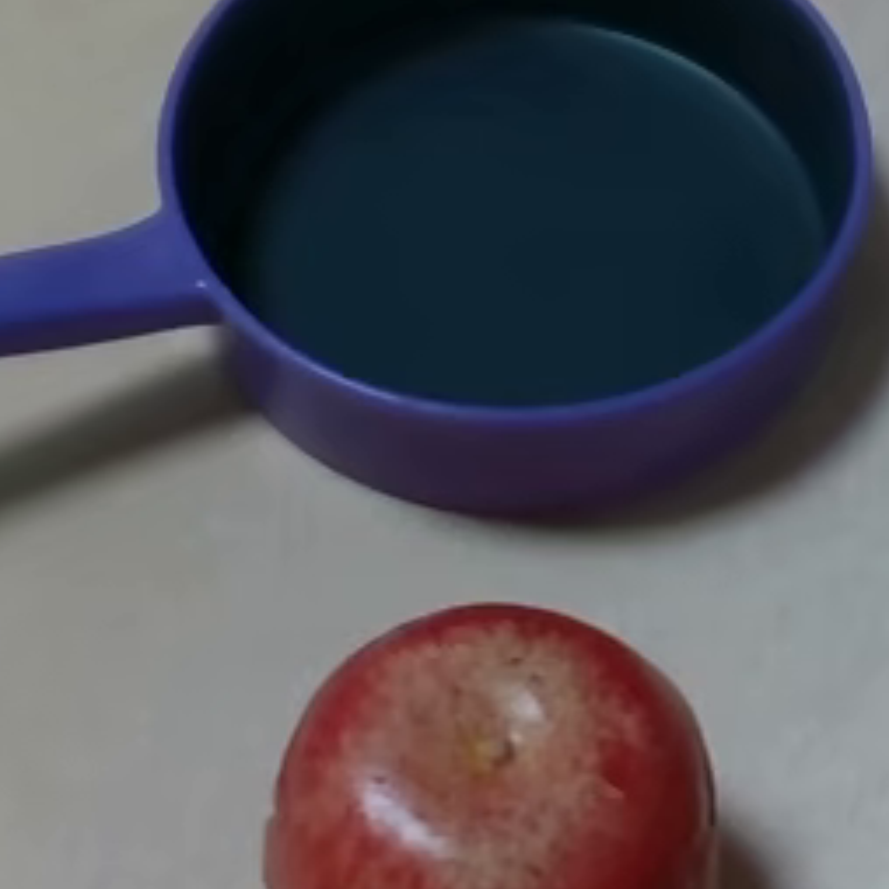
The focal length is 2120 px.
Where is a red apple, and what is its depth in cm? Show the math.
Position in the image: (491, 824)
Opposite edges: (267, 859), (715, 859)
Span in pixels = 715 - 267 = 448 px
True span ≈ 7.0 cm
Distance = focal length * true span / span in pixels = 2120 * 7.0 / 448 = 33.1 cm
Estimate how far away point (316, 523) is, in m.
0.428
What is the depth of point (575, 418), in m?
0.402
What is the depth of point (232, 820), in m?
0.393
